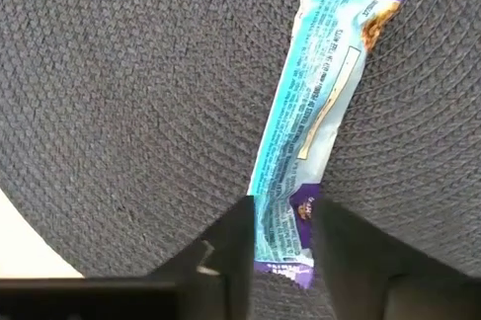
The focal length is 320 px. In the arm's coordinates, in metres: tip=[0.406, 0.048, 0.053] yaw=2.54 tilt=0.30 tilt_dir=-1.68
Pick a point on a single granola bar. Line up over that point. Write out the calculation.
Single granola bar: at (309, 120)
Spot straight below the gripper: (288, 201)
Offset right in the picture: about 0.007 m
Offset up in the picture: about 0.030 m
Picture right, in the arm's axes = (cos(yaw), sin(yaw)) = (cos(2.54), sin(2.54)) = (-0.824, 0.566)
Picture up, in the arm's axes = (-sin(yaw), cos(yaw)) = (-0.566, -0.824)
Move = offset right * picture right + offset up * picture up = 0.007 * (-0.824, 0.566) + 0.030 * (-0.566, -0.824) = (-0.023, -0.021) m
New position = tip + move = (0.406, 0.048) + (-0.023, -0.021) = (0.383, 0.027) m
Distance to move = sqrt((-0.023)^2 + (-0.021)^2) = 0.031 m
Lined up before the move (within 0.02 m)? 0.031 >= 0.02, so no
